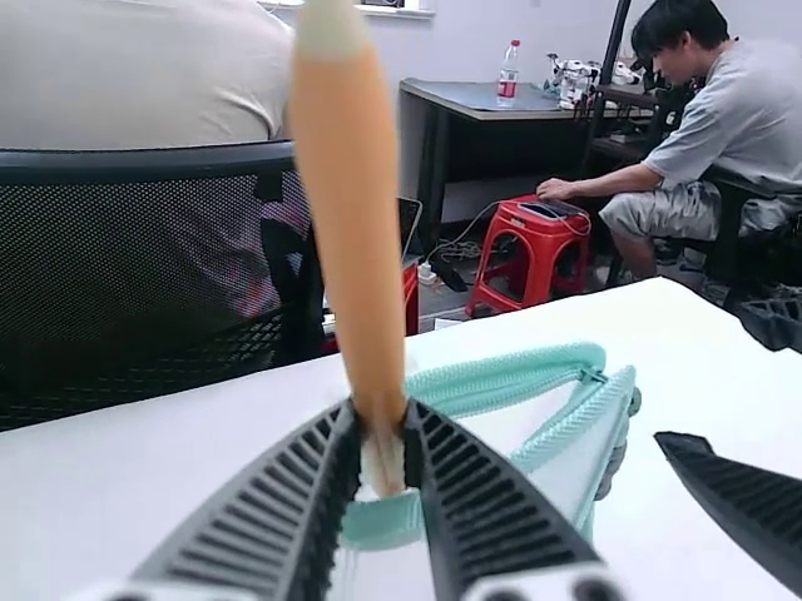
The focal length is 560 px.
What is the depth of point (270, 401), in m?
0.49
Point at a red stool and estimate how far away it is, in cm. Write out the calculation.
Position in the image: (546, 234)
Endpoints: (483, 250), (584, 278)
Size in pixels = sqrt((584 - 483)^2 + (278 - 250)^2) = 105 px
Real size: about 44.0 cm
Distance = focal length * real size / size in pixels = 560 * 44.0 / 105 = 234.7 cm
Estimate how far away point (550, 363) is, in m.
0.19
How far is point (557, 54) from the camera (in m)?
2.73
